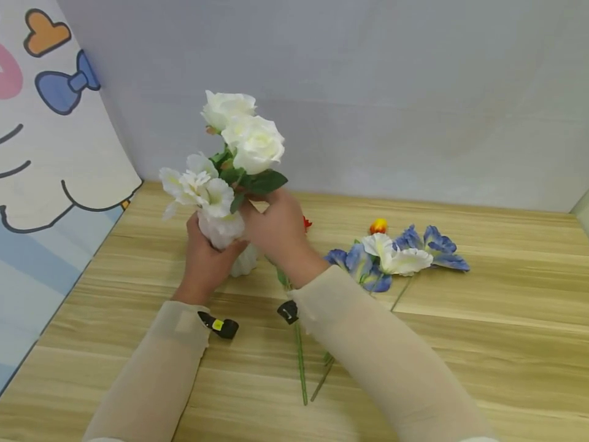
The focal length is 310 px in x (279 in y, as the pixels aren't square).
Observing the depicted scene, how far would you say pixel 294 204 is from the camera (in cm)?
38.5

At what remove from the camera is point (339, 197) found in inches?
27.88

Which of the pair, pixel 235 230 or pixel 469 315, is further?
pixel 469 315

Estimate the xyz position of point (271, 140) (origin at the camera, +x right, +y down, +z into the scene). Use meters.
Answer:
(-0.025, -0.094, 0.329)

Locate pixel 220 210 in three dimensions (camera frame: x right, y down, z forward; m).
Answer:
(-0.102, -0.016, 0.429)

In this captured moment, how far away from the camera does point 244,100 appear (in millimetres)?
401

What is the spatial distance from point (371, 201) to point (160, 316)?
1.628 ft

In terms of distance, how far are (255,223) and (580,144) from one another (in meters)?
0.639

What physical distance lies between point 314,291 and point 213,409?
0.282 m

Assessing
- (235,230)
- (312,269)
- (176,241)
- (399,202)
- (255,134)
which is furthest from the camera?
(399,202)

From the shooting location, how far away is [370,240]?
59.0cm

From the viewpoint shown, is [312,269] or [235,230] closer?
[312,269]

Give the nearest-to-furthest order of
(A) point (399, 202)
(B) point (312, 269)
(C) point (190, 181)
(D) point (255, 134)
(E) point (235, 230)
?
(D) point (255, 134), (B) point (312, 269), (C) point (190, 181), (E) point (235, 230), (A) point (399, 202)

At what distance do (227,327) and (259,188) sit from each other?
0.263 m

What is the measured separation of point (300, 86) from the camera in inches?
24.49

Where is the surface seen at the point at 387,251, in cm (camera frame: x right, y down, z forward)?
(17.4, 6.3, 58.6)

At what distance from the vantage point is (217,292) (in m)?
0.579

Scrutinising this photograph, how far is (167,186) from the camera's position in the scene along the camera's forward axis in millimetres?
457

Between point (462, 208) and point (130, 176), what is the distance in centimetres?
77.3

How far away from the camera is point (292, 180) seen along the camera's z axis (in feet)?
2.391

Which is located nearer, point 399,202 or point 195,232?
point 195,232

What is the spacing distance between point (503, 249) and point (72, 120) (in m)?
0.879

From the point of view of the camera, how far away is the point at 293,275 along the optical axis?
372 mm
